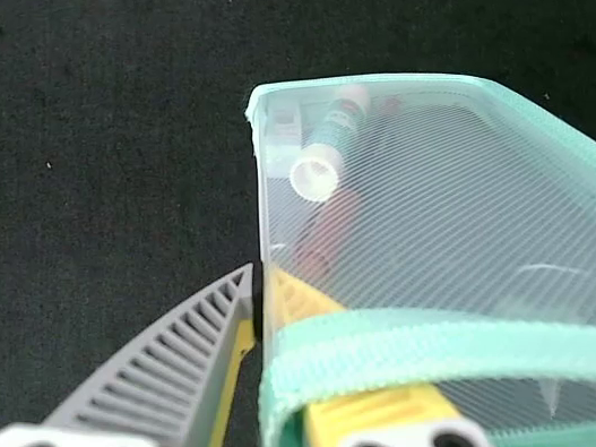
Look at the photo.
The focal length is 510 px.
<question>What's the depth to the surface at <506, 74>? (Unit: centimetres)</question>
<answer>About 26.9 centimetres.</answer>
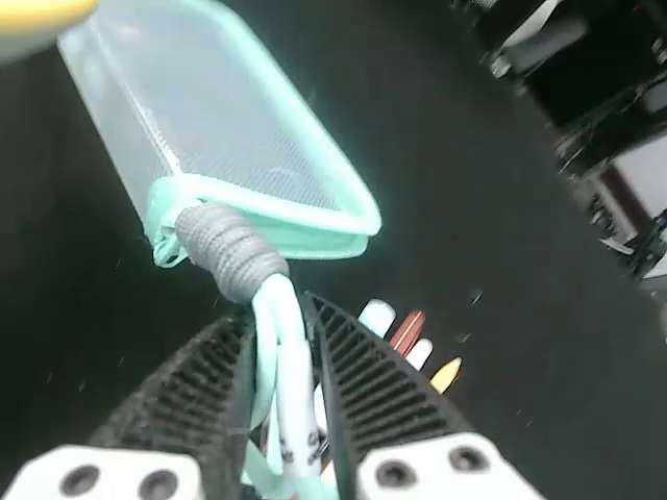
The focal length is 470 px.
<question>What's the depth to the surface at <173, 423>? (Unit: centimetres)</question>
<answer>About 8.4 centimetres.</answer>
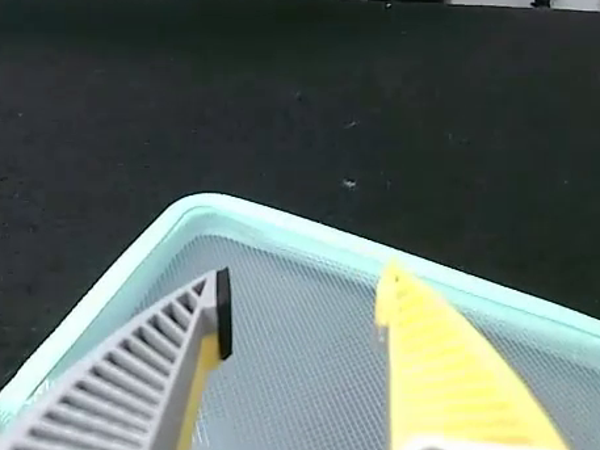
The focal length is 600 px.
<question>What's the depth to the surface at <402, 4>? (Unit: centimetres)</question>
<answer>About 43.4 centimetres.</answer>
